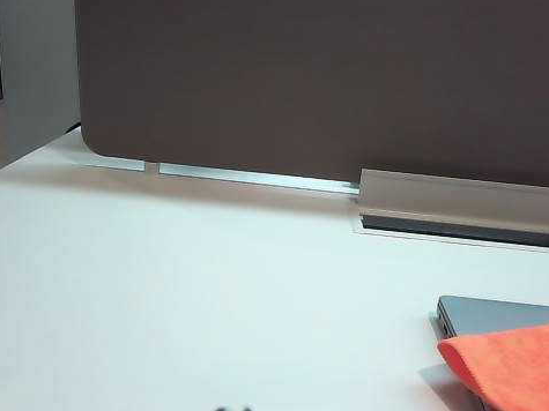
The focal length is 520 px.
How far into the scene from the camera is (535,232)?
2.434ft

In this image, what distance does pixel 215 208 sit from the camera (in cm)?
71.2

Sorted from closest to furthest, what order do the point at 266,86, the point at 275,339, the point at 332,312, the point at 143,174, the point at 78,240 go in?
the point at 275,339
the point at 332,312
the point at 78,240
the point at 266,86
the point at 143,174

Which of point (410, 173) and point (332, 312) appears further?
point (410, 173)

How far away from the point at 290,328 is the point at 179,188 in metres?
0.37

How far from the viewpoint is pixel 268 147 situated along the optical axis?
31.12 inches

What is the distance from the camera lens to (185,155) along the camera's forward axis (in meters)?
0.81

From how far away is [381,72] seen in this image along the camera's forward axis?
73.3cm

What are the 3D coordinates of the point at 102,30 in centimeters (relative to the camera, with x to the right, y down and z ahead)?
(-23.8, -24.2, 74.2)

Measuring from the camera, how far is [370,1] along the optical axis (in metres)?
0.70

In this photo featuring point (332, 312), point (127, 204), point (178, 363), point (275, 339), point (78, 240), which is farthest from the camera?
point (127, 204)

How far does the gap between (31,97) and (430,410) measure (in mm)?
2234

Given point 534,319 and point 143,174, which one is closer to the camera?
point 534,319

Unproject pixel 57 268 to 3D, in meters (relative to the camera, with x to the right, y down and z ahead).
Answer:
(-0.213, 0.062, 0.520)

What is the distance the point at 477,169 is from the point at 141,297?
536 mm

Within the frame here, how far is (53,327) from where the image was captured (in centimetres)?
43.0

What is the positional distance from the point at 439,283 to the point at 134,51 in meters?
0.52

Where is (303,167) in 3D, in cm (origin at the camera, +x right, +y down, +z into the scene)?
(4.4, -5.7, 79.9)

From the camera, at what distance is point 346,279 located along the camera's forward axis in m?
0.55

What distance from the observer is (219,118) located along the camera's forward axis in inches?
30.63

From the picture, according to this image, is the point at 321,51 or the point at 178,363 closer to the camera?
the point at 178,363

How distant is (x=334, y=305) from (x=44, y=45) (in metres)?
2.02

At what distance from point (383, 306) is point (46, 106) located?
6.816 feet
